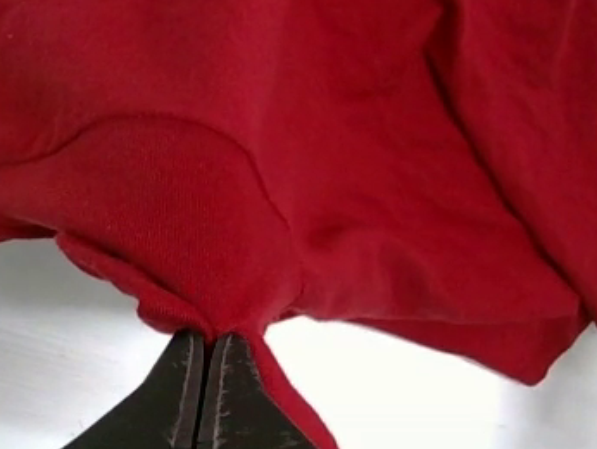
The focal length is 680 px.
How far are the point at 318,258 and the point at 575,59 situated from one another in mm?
221

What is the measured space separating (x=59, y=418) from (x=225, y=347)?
28.2cm

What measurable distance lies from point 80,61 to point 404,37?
21.5 centimetres

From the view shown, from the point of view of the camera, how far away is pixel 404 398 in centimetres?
49.5

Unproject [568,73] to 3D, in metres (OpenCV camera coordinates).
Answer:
(0.173, -0.096, 0.458)

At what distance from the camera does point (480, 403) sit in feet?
1.759

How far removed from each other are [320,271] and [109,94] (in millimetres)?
175

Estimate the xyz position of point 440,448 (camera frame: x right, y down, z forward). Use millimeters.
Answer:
(111, 175, 528)

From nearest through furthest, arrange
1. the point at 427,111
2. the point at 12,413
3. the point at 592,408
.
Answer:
the point at 12,413 → the point at 427,111 → the point at 592,408

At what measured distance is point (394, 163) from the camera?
0.421m

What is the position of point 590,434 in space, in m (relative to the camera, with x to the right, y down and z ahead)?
(0.261, 0.188, 0.617)

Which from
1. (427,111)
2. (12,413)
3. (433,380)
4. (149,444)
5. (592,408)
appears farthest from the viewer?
(592,408)

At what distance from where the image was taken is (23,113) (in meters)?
0.252

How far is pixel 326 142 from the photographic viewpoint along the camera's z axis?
0.389m

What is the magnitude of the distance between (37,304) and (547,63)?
1.124 ft

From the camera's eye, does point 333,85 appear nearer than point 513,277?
Yes

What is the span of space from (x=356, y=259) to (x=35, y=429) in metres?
0.207

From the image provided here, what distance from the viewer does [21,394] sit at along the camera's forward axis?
355mm

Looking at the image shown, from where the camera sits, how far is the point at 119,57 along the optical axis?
0.254 metres

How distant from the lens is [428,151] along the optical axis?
0.431 meters

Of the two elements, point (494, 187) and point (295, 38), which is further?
point (494, 187)

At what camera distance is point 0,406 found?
35.1 centimetres

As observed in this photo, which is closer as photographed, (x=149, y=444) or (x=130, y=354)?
(x=149, y=444)
